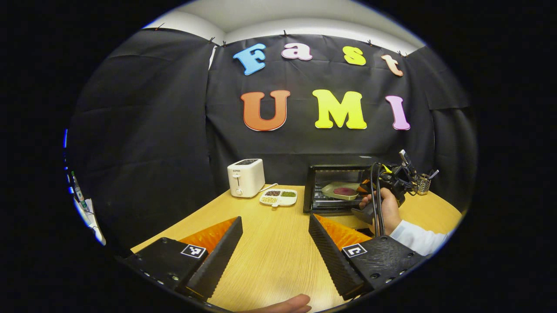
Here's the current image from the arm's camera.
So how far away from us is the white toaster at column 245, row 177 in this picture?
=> 587 mm
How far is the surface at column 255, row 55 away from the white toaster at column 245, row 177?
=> 990 mm
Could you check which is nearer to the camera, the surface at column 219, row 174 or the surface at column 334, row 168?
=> the surface at column 334, row 168
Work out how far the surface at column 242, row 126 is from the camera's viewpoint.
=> 858 mm
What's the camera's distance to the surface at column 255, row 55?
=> 761 mm
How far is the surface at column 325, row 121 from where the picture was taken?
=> 817 mm
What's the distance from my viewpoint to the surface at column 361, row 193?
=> 388 mm
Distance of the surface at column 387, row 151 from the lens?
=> 752 mm
